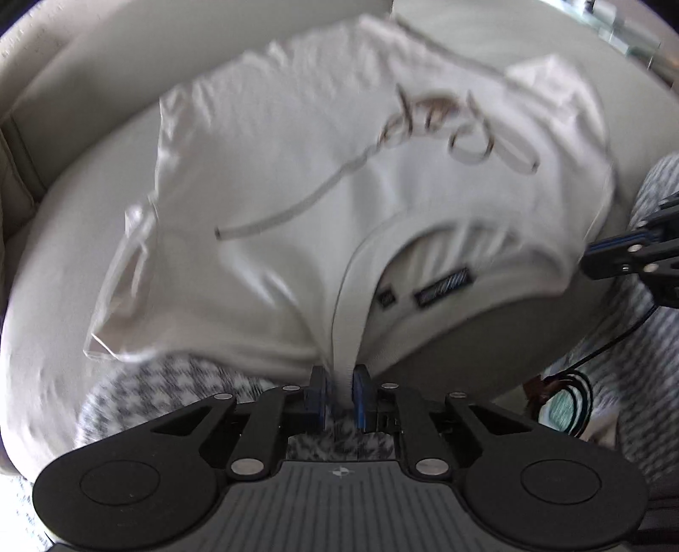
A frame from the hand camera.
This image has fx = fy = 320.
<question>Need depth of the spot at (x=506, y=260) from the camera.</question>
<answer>16.2 cm.</answer>
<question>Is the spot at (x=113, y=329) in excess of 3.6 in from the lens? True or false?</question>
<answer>True.</answer>
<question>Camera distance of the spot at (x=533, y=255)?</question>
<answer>16.2 cm.</answer>
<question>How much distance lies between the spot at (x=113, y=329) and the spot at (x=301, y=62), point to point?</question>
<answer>41.2 cm.</answer>
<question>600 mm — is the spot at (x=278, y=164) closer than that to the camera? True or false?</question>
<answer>True.</answer>
